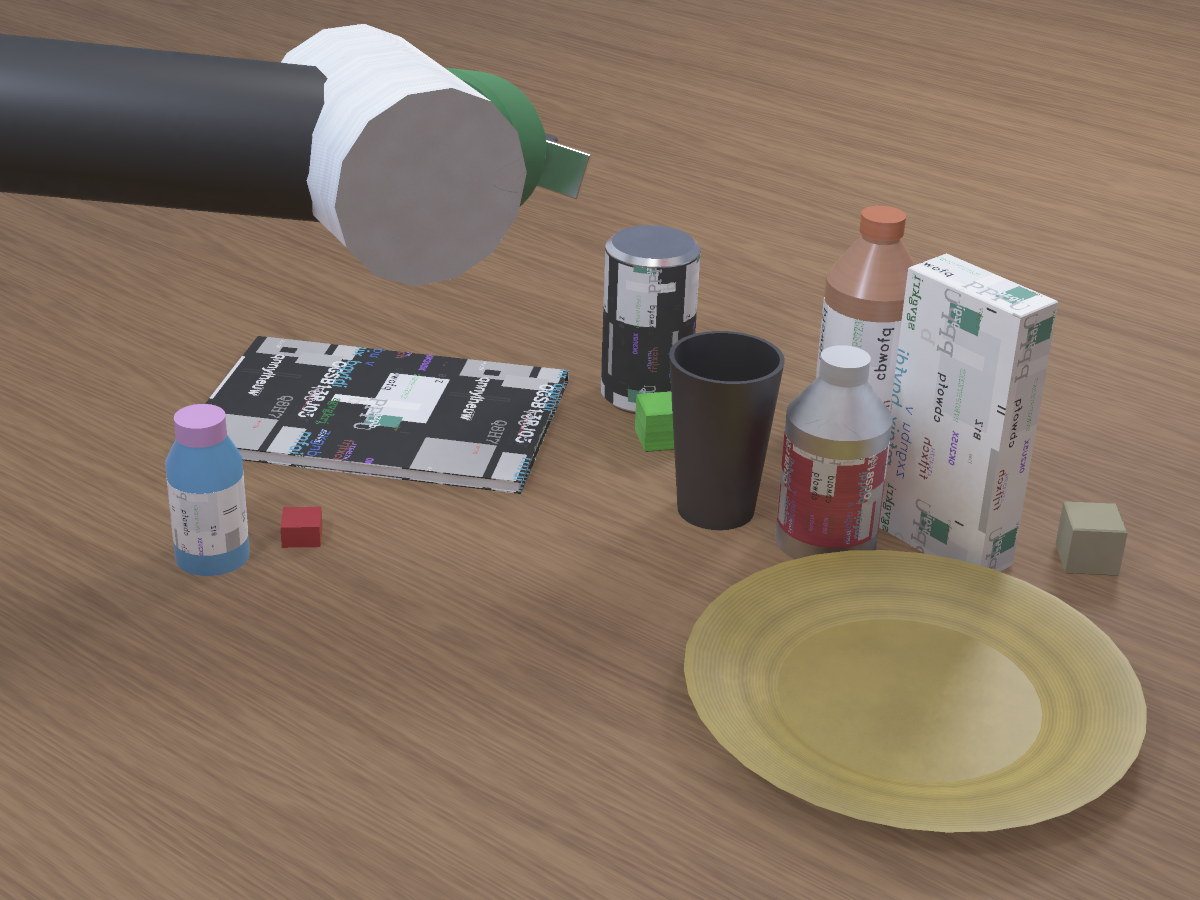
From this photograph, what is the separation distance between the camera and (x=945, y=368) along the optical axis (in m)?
1.085

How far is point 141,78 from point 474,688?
436 mm

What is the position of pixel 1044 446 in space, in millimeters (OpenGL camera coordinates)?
(312, 2, -1273)

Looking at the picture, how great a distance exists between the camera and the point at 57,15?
81.33 inches

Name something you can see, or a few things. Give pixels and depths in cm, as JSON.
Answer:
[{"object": "cup", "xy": [722, 423], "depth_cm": 111.8}, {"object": "bottle", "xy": [833, 460], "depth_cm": 109.3}]

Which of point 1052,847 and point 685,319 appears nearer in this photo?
point 1052,847

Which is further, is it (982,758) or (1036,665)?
(1036,665)

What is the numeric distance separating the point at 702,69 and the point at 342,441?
2.914ft

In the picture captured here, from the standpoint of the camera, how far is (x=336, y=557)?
112.6 centimetres

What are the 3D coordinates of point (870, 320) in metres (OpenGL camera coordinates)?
(0.182, 0.087, -1.221)

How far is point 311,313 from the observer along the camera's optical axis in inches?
55.97

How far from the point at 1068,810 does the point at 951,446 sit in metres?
0.263

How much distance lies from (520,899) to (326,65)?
40.8cm

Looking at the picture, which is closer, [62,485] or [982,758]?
[982,758]

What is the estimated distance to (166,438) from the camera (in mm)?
1247

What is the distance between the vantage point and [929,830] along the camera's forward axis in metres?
0.900

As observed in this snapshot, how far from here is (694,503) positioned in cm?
116.0

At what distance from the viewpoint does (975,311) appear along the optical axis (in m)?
1.053
